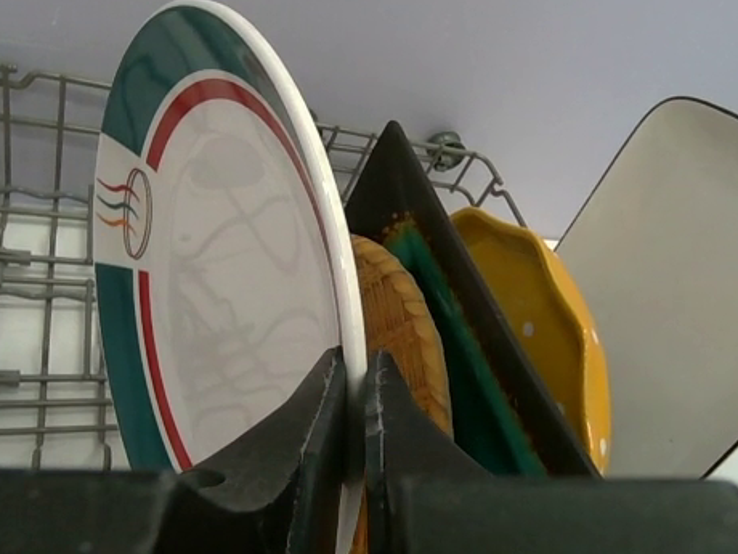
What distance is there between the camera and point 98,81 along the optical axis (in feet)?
1.259

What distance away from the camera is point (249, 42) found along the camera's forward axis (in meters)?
0.155

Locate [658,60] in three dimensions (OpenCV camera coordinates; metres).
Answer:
(0.235, -0.176, 0.507)

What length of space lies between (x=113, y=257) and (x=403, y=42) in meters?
0.263

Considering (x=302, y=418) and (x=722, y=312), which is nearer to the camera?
(x=302, y=418)

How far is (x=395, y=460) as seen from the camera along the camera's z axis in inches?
3.22

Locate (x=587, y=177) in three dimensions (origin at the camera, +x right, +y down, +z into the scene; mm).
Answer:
(208, -94, 595)

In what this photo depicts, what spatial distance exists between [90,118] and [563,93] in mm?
353

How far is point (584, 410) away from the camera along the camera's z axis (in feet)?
0.756

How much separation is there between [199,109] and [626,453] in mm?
267

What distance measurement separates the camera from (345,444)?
88mm

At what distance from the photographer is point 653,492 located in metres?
0.033

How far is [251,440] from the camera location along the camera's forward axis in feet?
0.294

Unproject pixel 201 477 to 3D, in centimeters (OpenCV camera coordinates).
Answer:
(-2.0, 2.4, 7.4)

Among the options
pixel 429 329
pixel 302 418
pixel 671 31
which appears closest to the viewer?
pixel 302 418

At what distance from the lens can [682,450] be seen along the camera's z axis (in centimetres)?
29.5

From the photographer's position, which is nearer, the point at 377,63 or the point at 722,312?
the point at 722,312

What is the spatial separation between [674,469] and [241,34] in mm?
274

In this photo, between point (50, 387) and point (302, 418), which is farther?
point (50, 387)

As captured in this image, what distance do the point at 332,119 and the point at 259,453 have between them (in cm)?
40.6

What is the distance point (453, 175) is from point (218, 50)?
361mm

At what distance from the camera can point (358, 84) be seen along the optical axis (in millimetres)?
448

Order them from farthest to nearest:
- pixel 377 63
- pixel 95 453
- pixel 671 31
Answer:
1. pixel 671 31
2. pixel 377 63
3. pixel 95 453
